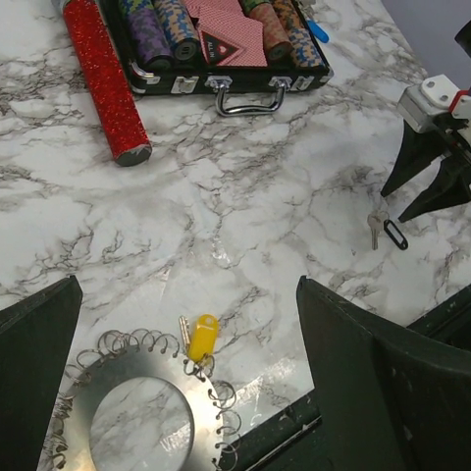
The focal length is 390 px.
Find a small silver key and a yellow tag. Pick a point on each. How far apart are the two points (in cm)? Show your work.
Small silver key: pixel (376, 220), depth ≈ 51.6 cm
Yellow tag: pixel (206, 326), depth ≈ 35.5 cm
Gap across the image ≈ 25.3 cm
Depth gap = 51.6 - 35.5 = 16.1 cm
Distance = √(gap across the image² + depth gap²) = √(25.3² + 16.1²) = 30.0 cm
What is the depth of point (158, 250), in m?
0.377
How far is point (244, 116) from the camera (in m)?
0.491
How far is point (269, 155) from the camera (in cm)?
48.3
